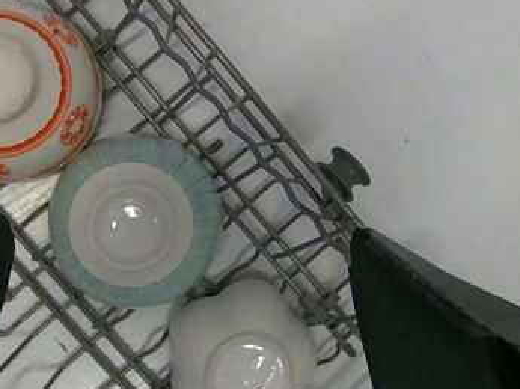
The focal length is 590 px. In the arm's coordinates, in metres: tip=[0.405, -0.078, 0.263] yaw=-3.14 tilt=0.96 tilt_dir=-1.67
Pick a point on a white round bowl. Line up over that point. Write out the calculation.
White round bowl: pixel (5, 82)
Spot straight below the gripper: (146, 223)
Offset right in the image ≈ -0.077 m
Offset up in the image ≈ 0.074 m
Image right, in the arm's axes = (cos(yaw), sin(yaw)) = (cos(-3.14), sin(-3.14)) = (-1.000, -0.002)
Image up, in the arm's axes = (-sin(yaw), cos(yaw)) = (0.002, -1.000)
Move = offset right × image right + offset up × image up = -0.077 × (-1.000, -0.002) + 0.074 × (0.002, -1.000) = (0.077, -0.074) m
Target = tip + move = (0.405, -0.078) + (0.077, -0.074) = (0.482, -0.152) m
Distance to move = √(0.077² + (-0.074)²) = 0.107 m
Lined up before moving (within 0.02 m)? 0.107 ≥ 0.02, so no
